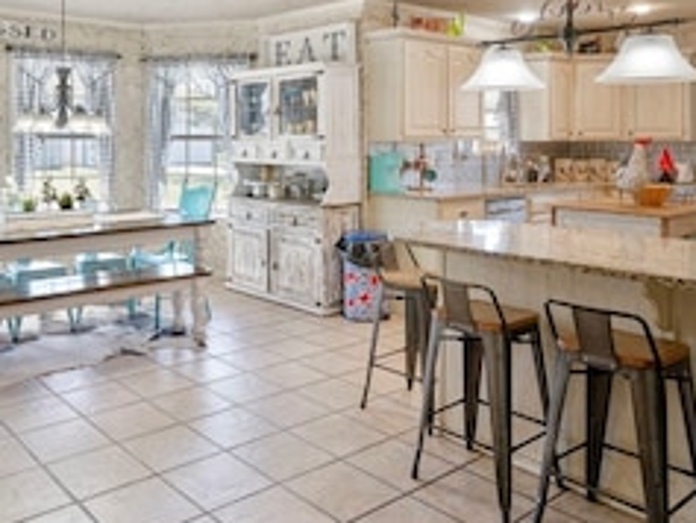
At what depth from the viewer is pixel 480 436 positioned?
3551mm

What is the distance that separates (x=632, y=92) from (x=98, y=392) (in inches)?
215

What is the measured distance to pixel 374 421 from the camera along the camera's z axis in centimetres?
375

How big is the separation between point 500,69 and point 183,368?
2.53 m

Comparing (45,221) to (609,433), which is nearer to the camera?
(609,433)

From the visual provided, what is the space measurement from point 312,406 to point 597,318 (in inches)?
71.1

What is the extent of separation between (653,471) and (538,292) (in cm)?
88

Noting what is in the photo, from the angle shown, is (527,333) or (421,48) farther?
(421,48)

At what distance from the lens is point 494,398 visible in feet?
9.27

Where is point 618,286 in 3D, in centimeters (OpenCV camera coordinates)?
(98, 6, 296)

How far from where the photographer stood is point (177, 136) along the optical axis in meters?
6.67

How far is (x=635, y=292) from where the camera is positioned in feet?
9.53

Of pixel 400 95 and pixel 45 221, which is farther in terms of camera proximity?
pixel 400 95

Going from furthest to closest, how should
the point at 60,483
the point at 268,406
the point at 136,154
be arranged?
the point at 136,154 → the point at 268,406 → the point at 60,483

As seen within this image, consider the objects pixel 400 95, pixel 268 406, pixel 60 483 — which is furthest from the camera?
pixel 400 95

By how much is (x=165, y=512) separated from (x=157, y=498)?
0.39ft

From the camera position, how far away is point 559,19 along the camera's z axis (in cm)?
676

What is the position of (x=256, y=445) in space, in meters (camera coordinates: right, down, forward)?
(-0.46, 0.81, 3.40)

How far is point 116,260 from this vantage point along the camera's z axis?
5592 mm

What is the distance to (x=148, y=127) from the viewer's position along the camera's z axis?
258 inches

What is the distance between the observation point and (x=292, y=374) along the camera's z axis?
4380 millimetres

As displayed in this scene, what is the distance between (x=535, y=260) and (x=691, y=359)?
0.59 meters

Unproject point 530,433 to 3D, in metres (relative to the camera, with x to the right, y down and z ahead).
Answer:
(0.71, 0.68, 3.31)
